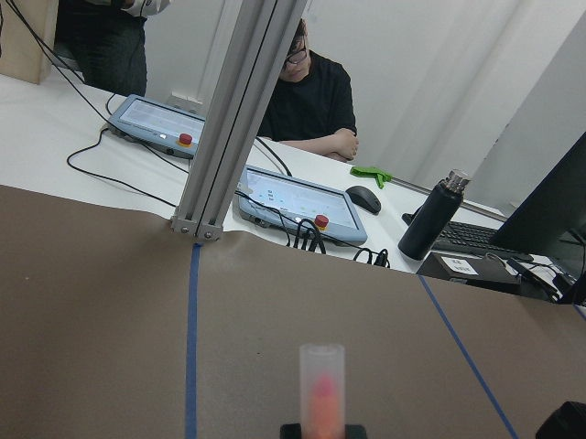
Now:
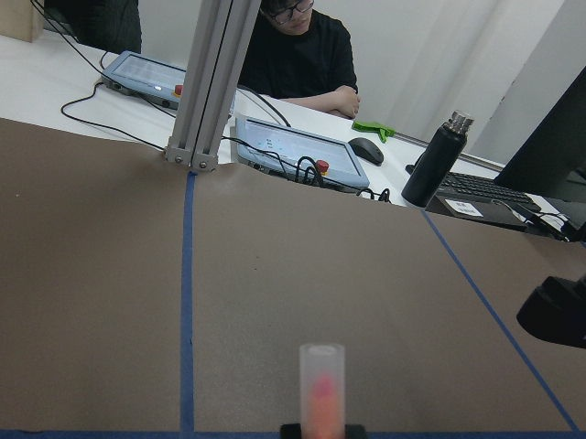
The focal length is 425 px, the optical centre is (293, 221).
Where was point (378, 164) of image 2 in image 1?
[375, 213]
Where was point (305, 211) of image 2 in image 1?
[306, 282]
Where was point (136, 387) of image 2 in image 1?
out of view
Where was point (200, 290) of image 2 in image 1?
[204, 380]
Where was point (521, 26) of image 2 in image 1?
[515, 72]
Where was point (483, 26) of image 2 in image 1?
[479, 69]
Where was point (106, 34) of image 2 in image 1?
[112, 75]
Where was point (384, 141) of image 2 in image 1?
[381, 186]
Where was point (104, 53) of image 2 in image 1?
[111, 96]
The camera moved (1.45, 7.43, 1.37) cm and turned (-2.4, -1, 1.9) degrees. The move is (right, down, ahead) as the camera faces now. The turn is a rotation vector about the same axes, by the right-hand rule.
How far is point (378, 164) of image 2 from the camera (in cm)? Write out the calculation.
Same point in image 1: (375, 213)
Lens distortion: small
Corrected for the turn = (375, 213) rotated by (2.4, 1, -1.9) degrees = (382, 192)
Parallax in y = 192 − 164 = 28 px
Pixels from centre = 192 − 221 = -29 px
Depth = (focal length × move down − pixels from centre × move ahead) / parallax = (425 × 7.43 − (-29) × 1.37) / 28 = (3157.75 − (-39.73)) / 28 = 3197.48 / 28 = 114.2 cm
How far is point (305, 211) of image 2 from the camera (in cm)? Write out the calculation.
Same point in image 1: (306, 282)
Lens distortion: small
Corrected for the turn = (306, 282) rotated by (2.4, 1, -1.9) degrees = (315, 263)
Parallax in y = 263 − 211 = 52 px
Pixels from centre = 263 − 221 = 42 px
Depth = (focal length × move down − pixels from centre × move ahead) / parallax = (425 × 7.43 − 42 × 1.37) / 52 = (3157.75 − 57.54) / 52 = 3100.21 / 52 = 59.6 cm
